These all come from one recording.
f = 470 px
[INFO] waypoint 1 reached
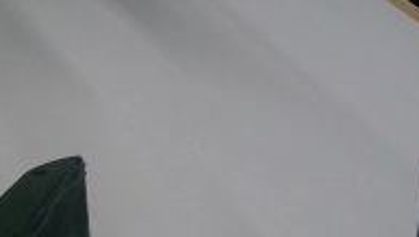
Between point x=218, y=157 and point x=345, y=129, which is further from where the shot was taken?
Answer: point x=345, y=129
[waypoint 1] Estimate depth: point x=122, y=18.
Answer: 0.305 m
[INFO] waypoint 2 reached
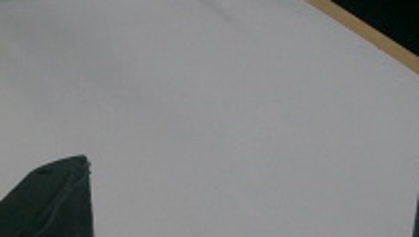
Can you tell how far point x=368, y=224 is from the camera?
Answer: 0.261 m
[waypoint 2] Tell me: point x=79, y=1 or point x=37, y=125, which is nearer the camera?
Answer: point x=37, y=125
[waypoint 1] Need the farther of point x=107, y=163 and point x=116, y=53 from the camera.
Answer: point x=116, y=53
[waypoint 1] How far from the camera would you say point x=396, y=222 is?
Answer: 0.232 m
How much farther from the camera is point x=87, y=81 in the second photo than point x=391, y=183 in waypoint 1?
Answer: 0.041 m
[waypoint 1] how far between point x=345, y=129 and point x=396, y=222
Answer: 0.068 m
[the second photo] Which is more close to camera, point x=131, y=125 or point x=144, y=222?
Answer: point x=144, y=222
